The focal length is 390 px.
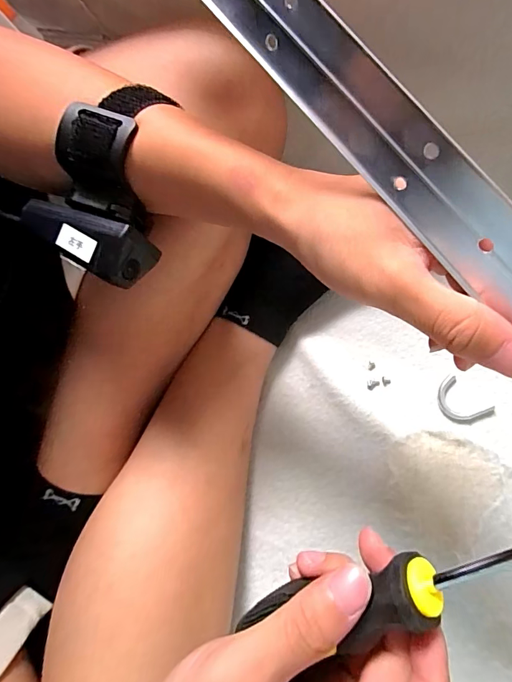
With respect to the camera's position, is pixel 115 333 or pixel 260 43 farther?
pixel 115 333

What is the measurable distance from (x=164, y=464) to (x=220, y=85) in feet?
0.881

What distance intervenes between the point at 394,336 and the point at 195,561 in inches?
8.75

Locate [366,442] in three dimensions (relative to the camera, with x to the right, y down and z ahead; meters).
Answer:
(0.099, 0.082, 0.338)

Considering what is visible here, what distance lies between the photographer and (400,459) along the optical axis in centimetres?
32.4

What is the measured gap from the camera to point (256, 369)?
1.116 feet

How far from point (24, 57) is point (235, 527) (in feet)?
1.075

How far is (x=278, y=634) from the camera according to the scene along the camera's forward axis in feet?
0.533

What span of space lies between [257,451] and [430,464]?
5.74 inches

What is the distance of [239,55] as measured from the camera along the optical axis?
0.238 metres

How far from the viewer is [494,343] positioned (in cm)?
12.5

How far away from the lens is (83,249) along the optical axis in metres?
0.221

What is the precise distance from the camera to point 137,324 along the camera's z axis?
31.1cm

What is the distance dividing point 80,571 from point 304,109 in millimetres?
310

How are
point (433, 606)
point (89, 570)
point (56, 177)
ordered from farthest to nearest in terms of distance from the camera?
point (89, 570) → point (56, 177) → point (433, 606)

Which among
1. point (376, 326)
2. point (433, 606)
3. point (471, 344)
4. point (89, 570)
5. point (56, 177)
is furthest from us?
point (376, 326)

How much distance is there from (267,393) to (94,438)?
136mm

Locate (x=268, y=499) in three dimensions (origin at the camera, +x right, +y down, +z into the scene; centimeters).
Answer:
(1.8, 12.6, 35.8)

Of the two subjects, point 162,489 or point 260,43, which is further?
point 162,489

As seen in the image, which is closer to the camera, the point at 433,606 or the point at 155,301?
the point at 433,606

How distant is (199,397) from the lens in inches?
13.07

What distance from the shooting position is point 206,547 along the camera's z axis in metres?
0.305

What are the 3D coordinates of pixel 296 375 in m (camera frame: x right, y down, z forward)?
(0.043, 0.027, 0.365)
